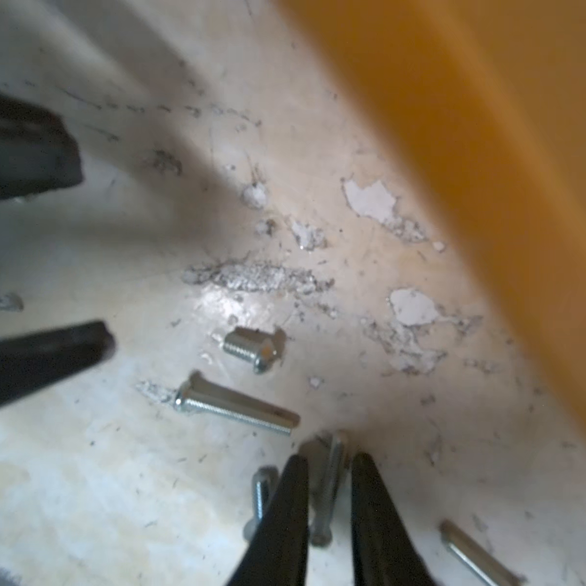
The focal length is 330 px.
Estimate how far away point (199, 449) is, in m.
0.097
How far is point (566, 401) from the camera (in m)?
0.088
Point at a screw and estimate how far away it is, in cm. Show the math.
Position in the image: (203, 395)
Edge pixels: (179, 389), (299, 416)
Apparent size = √((299 - 179)² + (416 - 389)²) = 123 px
Actual size ≈ 3.4 cm
Distance from the camera = focal length · actual size / apparent size = 330 · 3.4 / 123 = 9.1 cm
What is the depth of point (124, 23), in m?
0.076
